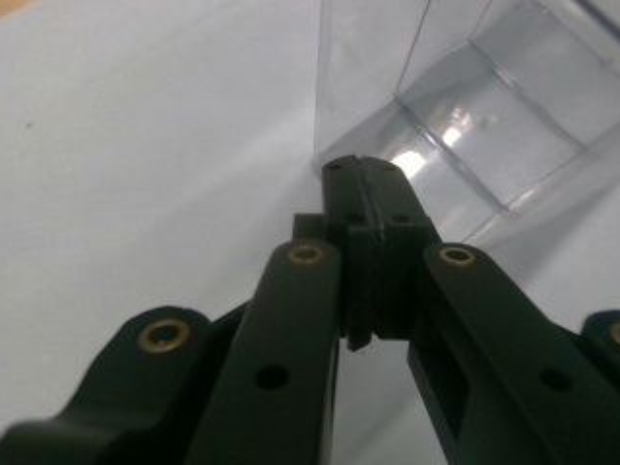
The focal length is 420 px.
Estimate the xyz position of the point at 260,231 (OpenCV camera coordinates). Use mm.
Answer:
(-16, 0, 136)

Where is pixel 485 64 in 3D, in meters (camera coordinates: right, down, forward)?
(0.068, -0.065, 0.159)

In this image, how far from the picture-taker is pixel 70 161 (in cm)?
14.3

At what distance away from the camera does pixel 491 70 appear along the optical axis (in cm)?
15.8

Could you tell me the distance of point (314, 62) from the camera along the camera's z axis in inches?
6.25

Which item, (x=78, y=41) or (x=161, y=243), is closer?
(x=161, y=243)

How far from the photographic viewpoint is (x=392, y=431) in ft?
0.39

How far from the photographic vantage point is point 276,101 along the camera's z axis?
0.15m

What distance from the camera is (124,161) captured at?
0.14 meters

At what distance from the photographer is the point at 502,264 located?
13.3 cm

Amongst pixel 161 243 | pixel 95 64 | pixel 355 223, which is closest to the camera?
pixel 355 223

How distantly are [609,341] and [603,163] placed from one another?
4.42 inches

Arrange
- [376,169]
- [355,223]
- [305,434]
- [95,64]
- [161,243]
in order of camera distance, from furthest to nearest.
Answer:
[95,64] → [161,243] → [376,169] → [355,223] → [305,434]

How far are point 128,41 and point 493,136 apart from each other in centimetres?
13.9

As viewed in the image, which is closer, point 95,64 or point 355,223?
point 355,223

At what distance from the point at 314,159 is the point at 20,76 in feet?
0.36

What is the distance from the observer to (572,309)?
129mm

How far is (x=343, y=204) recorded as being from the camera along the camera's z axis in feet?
0.31

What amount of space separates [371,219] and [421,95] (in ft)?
0.28

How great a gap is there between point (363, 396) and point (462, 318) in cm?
6.7

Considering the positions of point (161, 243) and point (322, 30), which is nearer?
point (161, 243)

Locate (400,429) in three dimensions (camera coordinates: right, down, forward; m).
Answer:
(0.026, 0.056, 0.118)

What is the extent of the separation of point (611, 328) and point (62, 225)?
0.15m
